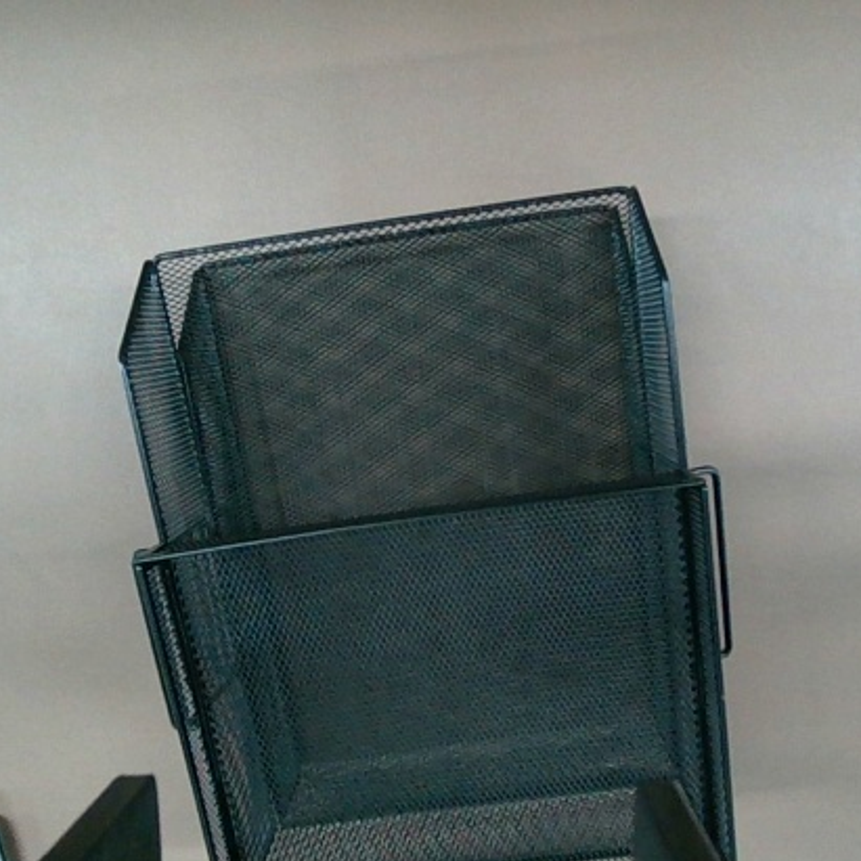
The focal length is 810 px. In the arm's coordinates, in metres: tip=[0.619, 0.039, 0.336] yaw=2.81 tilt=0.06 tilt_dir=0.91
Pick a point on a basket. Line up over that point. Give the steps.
Basket: at (434, 629)
Where the gripper would land: (445, 507)
Offset right in the picture ≈ -0.007 m
Offset up in the picture ≈ -0.077 m
Picture right, in the arm's axes = (cos(yaw), sin(yaw)) = (cos(2.81), sin(2.81)) = (-0.946, 0.326)
Picture up, in the arm's axes = (-sin(yaw), cos(yaw)) = (-0.326, -0.946)
Move = offset right × picture right + offset up × picture up = -0.007 × (-0.946, 0.326) + (-0.077) × (-0.326, -0.946) = (0.032, 0.071) m
Target = tip + move = (0.619, 0.039) + (0.032, 0.071) = (0.651, 0.110) m
Distance to move = √(0.032² + 0.071²) = 0.078 m
Already lined up (within 0.02 m)? 0.078 ≥ 0.02, so no
